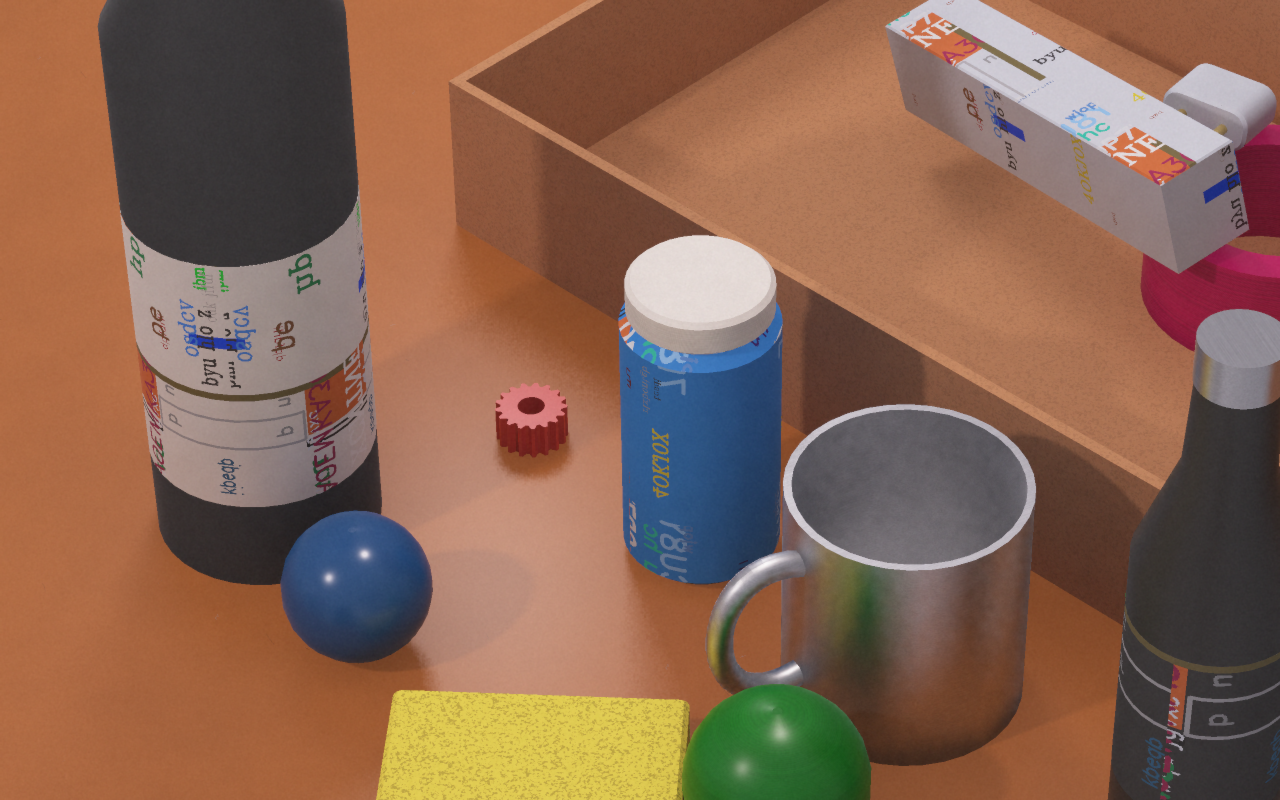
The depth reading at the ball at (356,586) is 4.7 ft.
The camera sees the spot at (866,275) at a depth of 5.4 ft.
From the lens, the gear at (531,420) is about 5.1 ft away.
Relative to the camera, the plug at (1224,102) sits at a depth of 5.3 ft.
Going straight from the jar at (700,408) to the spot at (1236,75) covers 1.1 ft.
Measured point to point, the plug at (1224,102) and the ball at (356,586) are 1.4 ft apart.
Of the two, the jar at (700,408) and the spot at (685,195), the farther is the spot at (685,195).
